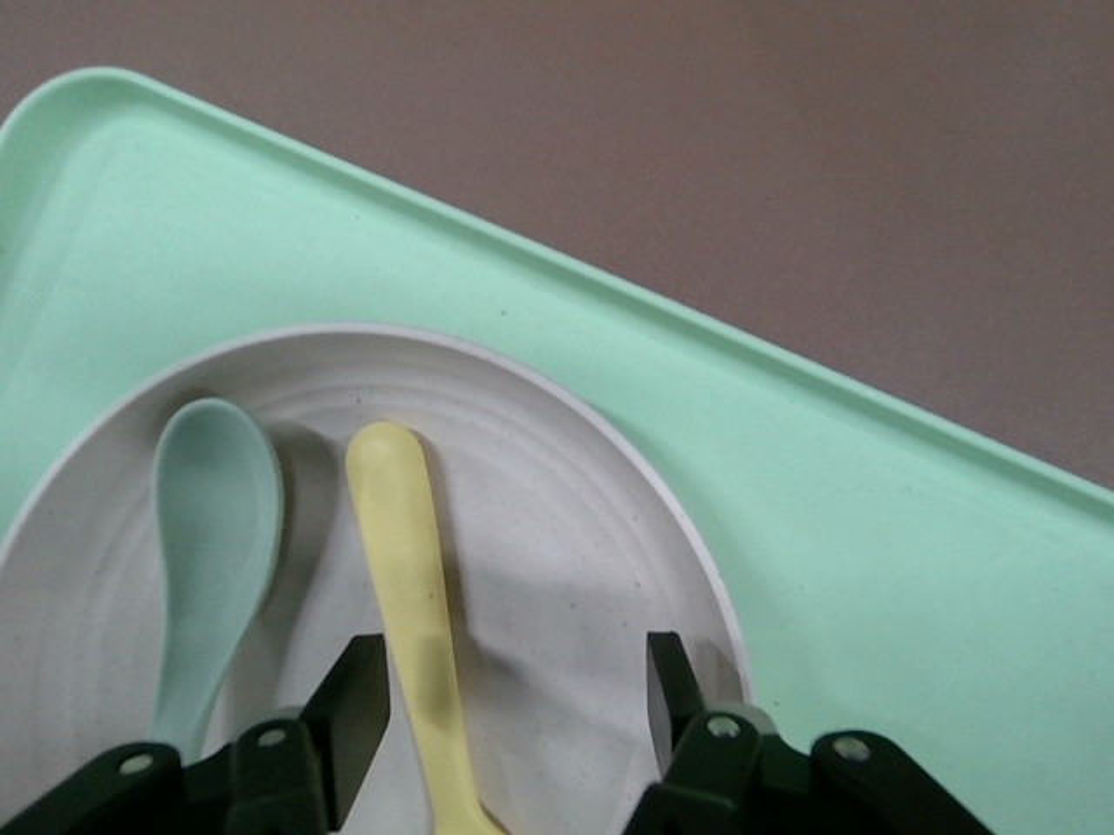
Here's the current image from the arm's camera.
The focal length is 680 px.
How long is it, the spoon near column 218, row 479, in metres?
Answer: I make the spoon near column 218, row 479 about 0.076m.
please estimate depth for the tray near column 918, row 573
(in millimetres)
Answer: 171mm, roughly.
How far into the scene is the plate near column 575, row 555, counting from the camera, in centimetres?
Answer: Estimated at 17.9cm.
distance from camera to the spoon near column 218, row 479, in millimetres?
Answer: That's 170mm.
